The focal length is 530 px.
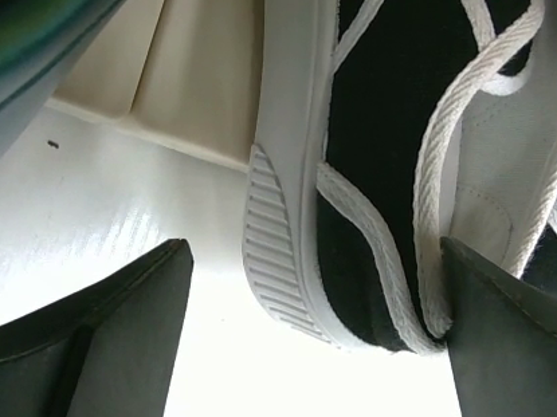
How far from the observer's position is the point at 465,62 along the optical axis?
0.128 m

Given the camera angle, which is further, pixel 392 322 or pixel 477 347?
pixel 392 322

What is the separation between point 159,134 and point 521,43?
10.6 centimetres

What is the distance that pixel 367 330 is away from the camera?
0.481ft

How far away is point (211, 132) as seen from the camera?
0.554 feet

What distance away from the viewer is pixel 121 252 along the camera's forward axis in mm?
185

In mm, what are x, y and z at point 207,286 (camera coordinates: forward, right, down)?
(208, -28, 30)

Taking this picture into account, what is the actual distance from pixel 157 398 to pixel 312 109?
0.081 metres

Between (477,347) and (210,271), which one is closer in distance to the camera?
(477,347)

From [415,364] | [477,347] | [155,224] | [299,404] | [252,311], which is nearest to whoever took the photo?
[477,347]

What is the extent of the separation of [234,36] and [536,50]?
92 millimetres

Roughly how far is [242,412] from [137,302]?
0.136 m

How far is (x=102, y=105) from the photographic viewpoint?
0.487 feet

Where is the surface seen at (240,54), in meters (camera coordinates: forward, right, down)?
(0.170, -0.012, -0.051)

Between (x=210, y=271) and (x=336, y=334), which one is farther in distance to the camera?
(x=210, y=271)

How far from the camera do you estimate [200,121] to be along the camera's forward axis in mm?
166

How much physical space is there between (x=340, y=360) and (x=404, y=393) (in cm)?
6.1

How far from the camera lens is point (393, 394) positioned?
0.289m

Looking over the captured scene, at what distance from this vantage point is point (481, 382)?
0.108 meters

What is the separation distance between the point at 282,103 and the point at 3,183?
87 mm

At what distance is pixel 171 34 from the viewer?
0.157 m

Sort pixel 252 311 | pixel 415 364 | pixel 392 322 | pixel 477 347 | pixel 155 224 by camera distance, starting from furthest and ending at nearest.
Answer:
pixel 415 364 > pixel 252 311 > pixel 155 224 > pixel 392 322 > pixel 477 347

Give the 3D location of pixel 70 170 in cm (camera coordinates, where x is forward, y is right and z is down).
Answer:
(17.1, -6.7, -1.2)
